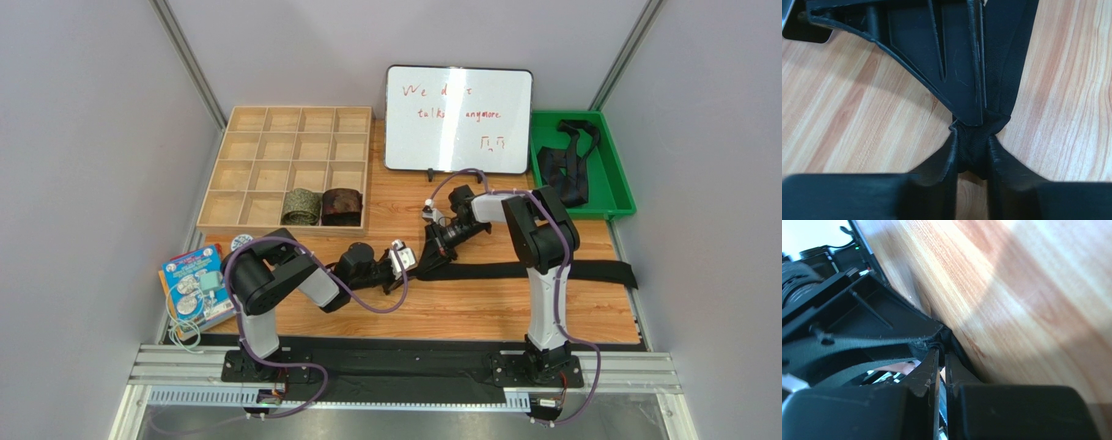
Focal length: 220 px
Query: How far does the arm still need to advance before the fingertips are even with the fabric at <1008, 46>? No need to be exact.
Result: 7 centimeters
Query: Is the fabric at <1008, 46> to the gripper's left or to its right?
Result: right
